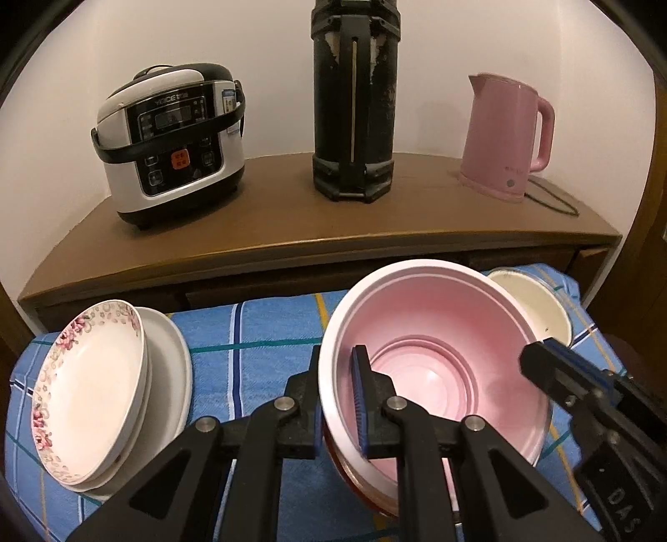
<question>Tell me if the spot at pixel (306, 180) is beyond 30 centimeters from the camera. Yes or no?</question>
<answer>Yes.</answer>
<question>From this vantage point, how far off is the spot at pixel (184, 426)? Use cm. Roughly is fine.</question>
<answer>14 centimeters.</answer>
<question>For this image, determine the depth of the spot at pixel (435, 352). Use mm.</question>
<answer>148 millimeters.</answer>
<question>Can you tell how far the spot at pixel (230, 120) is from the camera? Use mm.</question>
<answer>244 millimeters.</answer>
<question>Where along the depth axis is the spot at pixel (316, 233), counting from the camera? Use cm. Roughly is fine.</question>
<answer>25 centimeters.</answer>
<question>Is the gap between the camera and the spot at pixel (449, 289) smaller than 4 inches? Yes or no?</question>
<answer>No.</answer>
